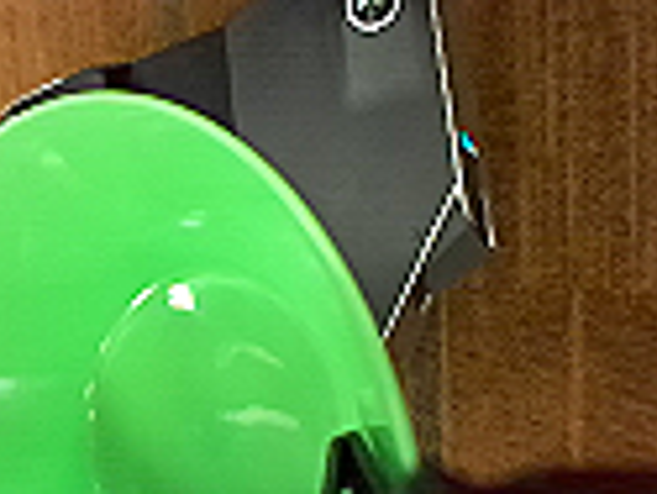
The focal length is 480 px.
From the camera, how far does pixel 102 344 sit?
0.181m

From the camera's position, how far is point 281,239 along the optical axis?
15.1cm

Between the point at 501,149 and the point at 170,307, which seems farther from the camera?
the point at 501,149

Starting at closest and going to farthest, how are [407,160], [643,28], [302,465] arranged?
[302,465], [407,160], [643,28]

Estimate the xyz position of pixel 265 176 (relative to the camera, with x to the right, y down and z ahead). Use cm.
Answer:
(-1.9, -2.1, 13.9)

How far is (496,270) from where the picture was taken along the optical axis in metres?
0.716

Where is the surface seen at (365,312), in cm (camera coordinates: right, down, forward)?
(0.9, 1.7, 12.5)

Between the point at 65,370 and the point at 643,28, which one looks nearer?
the point at 65,370

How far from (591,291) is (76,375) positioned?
0.677m

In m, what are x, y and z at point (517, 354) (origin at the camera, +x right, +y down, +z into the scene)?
(0.275, 0.158, 0.719)

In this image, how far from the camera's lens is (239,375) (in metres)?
0.167

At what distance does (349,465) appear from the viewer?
117 mm

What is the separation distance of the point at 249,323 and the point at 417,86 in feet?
1.168

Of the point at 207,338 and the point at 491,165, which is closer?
the point at 207,338

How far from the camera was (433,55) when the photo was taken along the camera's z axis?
44.9 centimetres

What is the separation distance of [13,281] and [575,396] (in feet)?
2.402

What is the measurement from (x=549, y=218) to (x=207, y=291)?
624 millimetres

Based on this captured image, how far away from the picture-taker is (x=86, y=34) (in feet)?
3.061

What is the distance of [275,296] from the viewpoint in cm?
16.6

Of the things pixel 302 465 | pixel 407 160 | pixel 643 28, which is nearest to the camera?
pixel 302 465

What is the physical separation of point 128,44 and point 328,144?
635mm

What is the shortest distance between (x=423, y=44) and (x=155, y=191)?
1.195ft

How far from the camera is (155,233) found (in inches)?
6.84
